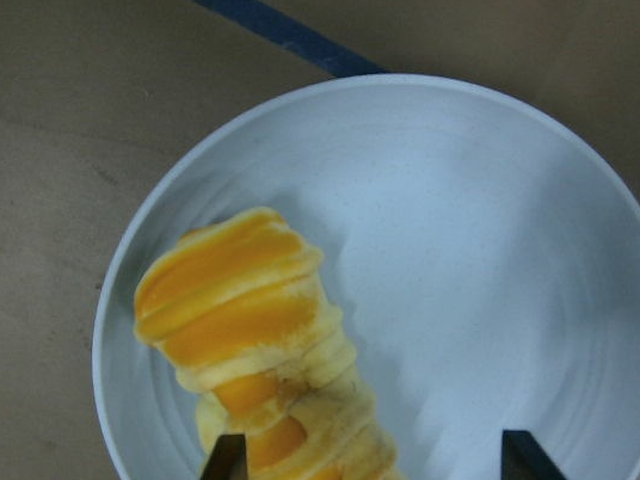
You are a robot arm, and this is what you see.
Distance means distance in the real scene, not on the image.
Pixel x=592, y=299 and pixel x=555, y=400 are 44 millimetres apart.
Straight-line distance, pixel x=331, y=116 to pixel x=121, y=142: 75 millimetres.
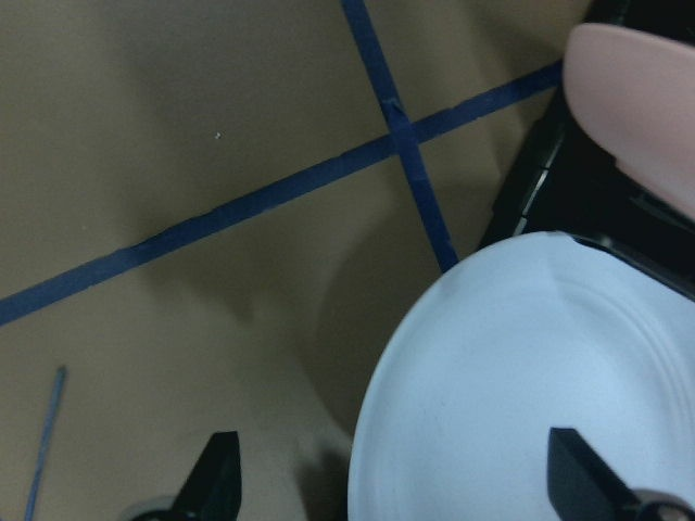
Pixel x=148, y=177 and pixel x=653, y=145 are 187 millimetres apart.
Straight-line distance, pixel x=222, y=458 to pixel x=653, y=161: 149 millimetres.
